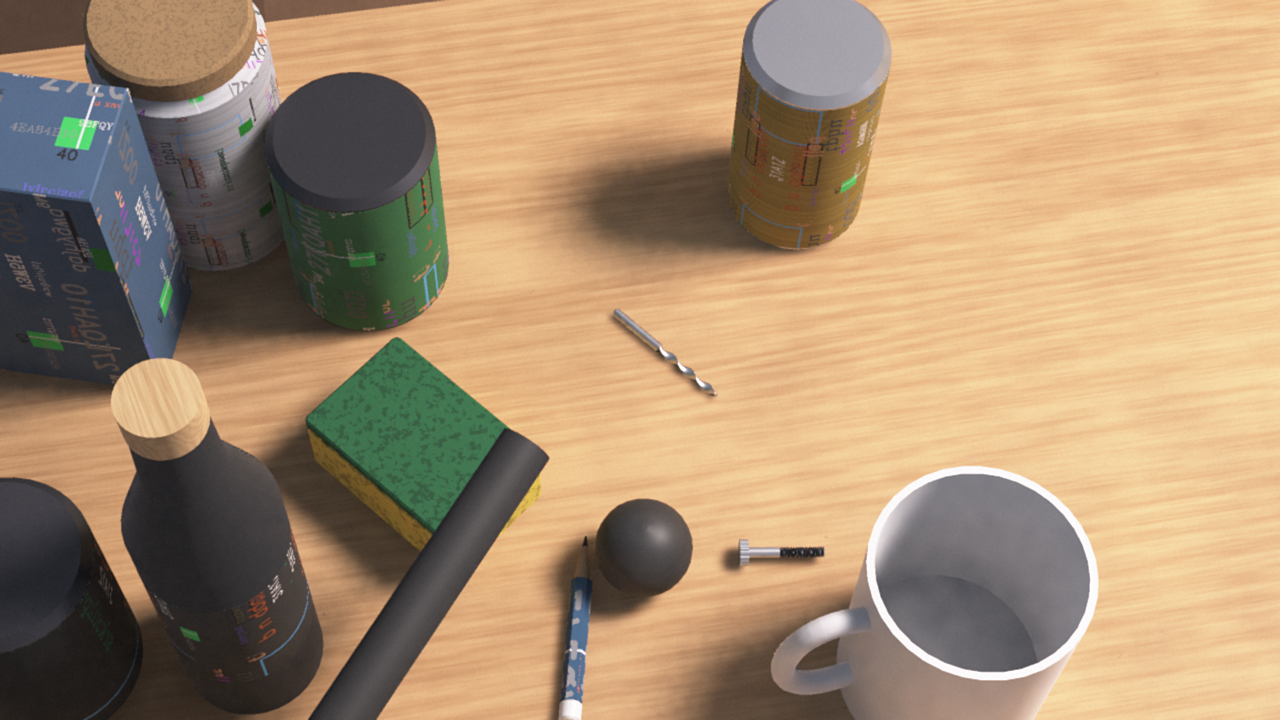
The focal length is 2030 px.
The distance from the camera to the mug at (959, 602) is 894mm.
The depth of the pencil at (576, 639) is 876mm.
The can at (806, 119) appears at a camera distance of 889mm.
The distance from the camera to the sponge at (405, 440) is 885mm.
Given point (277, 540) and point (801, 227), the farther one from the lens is point (801, 227).
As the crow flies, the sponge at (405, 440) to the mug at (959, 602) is 253mm.
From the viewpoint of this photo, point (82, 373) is 934mm away.
